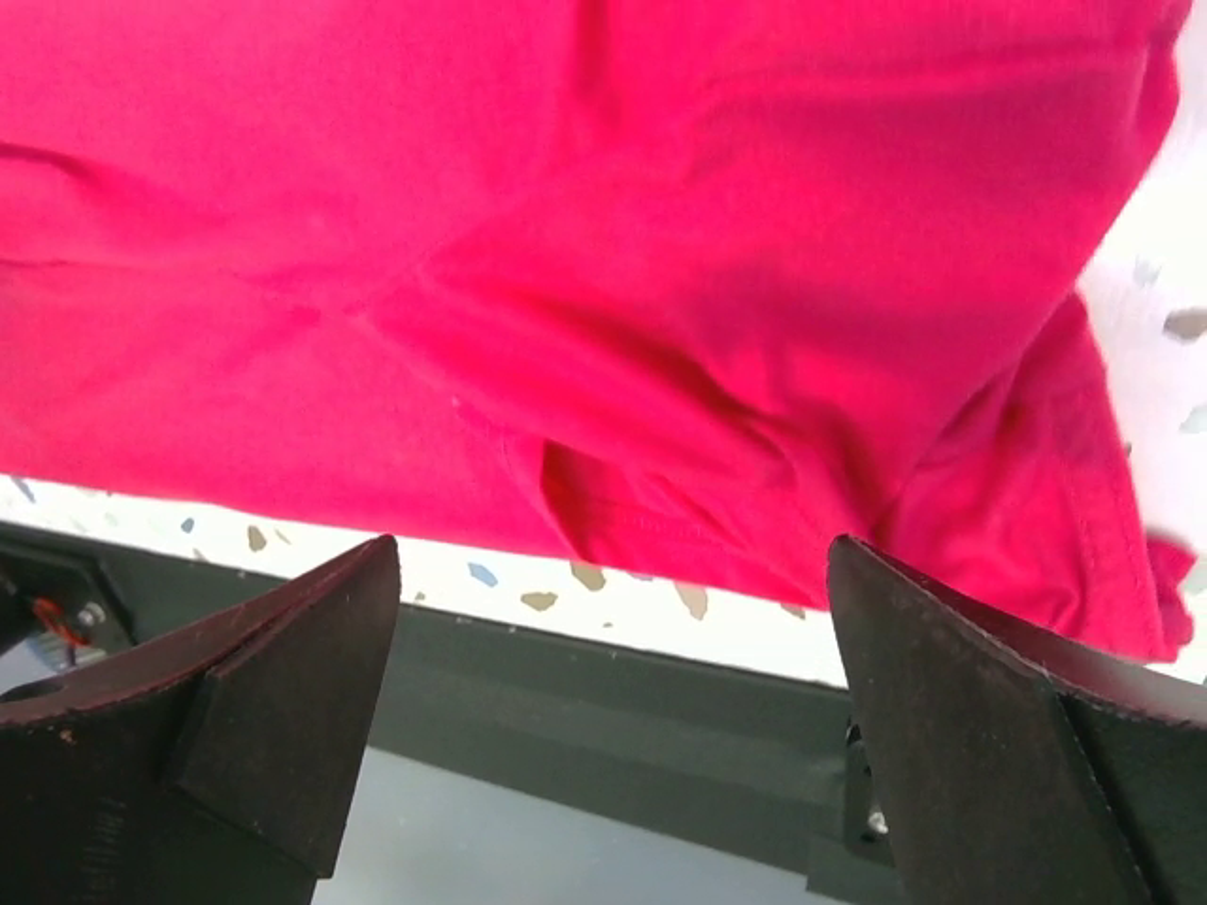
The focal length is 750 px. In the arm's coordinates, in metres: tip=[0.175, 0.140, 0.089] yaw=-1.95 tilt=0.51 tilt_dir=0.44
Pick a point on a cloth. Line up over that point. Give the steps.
Cloth: pixel (644, 287)
Spot straight below the gripper: (703, 419)
Gap right in the image ~ -0.020 m
Gap up in the image ~ 0.032 m
Image right, in the arm's axes = (cos(yaw), sin(yaw)) = (cos(-1.95), sin(-1.95)) = (-0.370, -0.929)
Image up, in the arm's axes = (-sin(yaw), cos(yaw)) = (0.929, -0.370)
Move = gap right * image right + gap up * image up = -0.020 * (-0.370, -0.929) + 0.032 * (0.929, -0.370) = (0.037, 0.007) m
New position = tip + move = (0.175, 0.140) + (0.037, 0.007) = (0.212, 0.147) m
Length of the move = sqrt(0.037**2 + 0.007**2) = 0.038 m
Lined up already (within 0.02 m)? 0.038 >= 0.02, so no
